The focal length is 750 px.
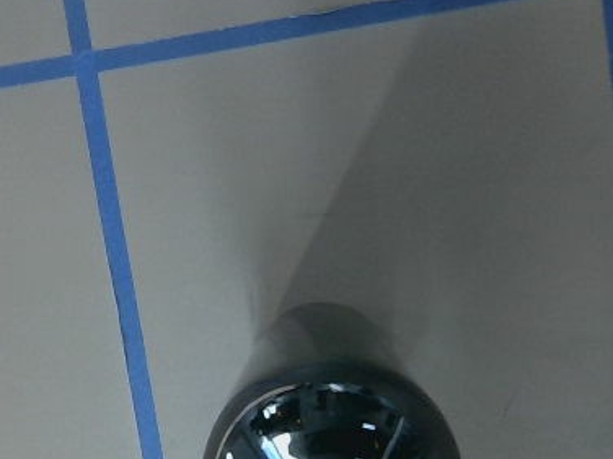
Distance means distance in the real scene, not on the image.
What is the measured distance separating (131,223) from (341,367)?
177 millimetres

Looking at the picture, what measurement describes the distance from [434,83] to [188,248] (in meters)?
0.136

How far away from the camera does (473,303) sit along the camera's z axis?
1.156ft

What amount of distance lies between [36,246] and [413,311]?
181 mm

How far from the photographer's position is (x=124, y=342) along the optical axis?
1.168 feet

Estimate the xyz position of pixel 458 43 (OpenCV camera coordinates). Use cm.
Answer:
(6.9, -8.4, 35.1)

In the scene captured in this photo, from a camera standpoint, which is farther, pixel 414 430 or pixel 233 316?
pixel 233 316

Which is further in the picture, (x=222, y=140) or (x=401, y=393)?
(x=222, y=140)

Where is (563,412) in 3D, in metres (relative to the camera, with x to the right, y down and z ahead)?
(0.120, 0.086, 0.352)

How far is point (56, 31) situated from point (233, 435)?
0.232 meters

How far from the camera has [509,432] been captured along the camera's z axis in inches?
13.88

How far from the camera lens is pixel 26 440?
0.358m

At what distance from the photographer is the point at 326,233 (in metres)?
0.353

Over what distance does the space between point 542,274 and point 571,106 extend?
0.252 feet

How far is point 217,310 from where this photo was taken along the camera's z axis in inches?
13.97

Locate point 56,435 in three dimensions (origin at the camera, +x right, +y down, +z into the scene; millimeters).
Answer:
(-122, 100, 357)

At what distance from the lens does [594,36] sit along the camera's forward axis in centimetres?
35.0

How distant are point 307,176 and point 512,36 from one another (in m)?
0.111

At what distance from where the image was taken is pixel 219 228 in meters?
0.354

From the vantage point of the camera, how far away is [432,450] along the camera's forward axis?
203mm

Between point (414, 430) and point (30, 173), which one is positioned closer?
point (414, 430)
